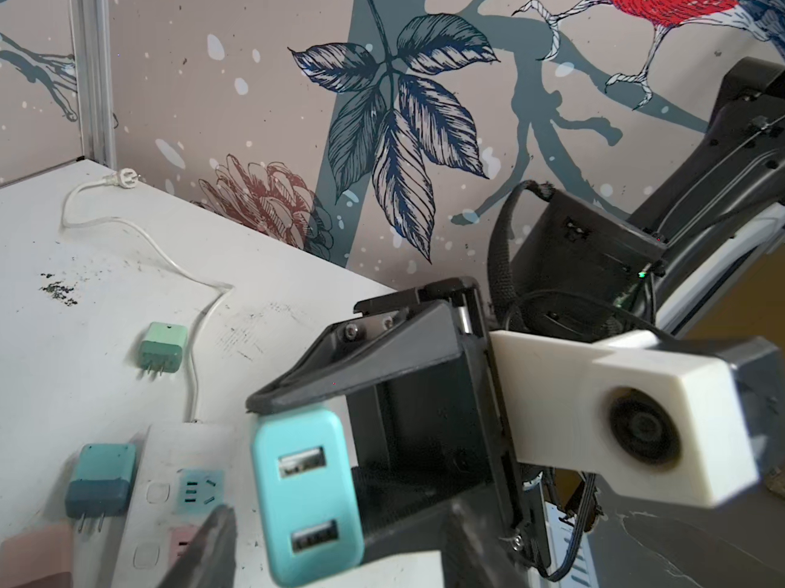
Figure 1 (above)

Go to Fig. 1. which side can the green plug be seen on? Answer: left
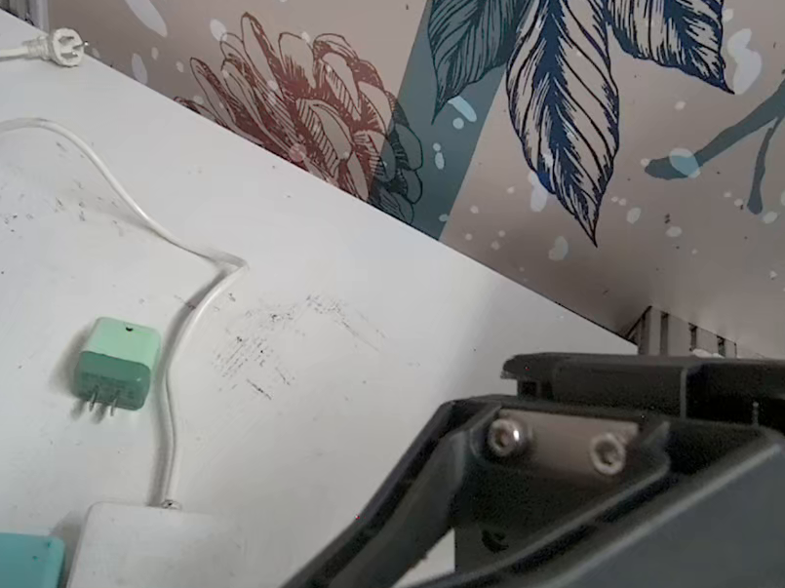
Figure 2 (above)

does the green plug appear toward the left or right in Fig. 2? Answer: left
